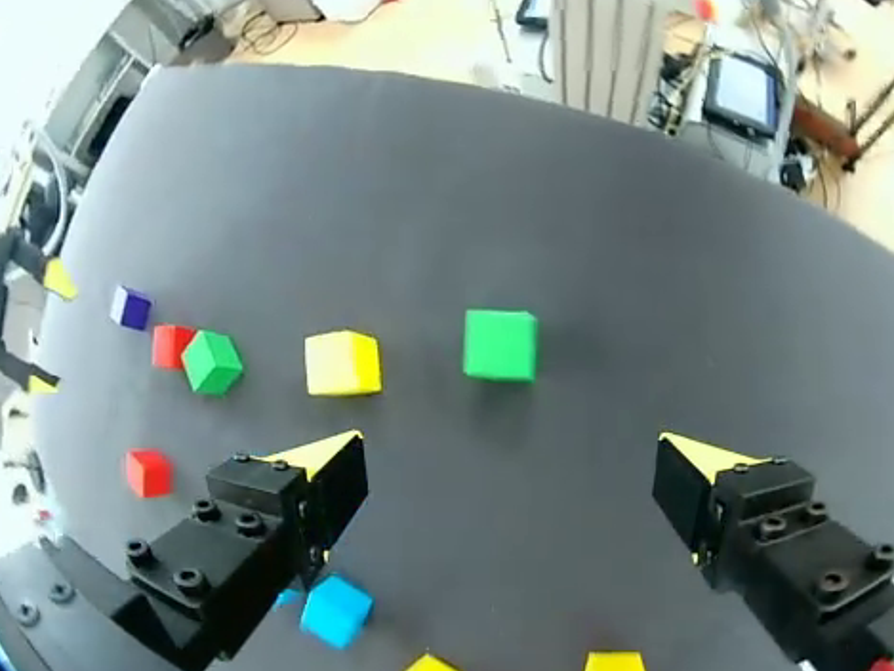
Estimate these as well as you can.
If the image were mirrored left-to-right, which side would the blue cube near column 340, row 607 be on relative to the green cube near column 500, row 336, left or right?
right
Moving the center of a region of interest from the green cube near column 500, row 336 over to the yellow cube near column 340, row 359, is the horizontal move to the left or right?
left
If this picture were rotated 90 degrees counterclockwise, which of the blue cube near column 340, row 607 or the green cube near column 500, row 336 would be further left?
the green cube
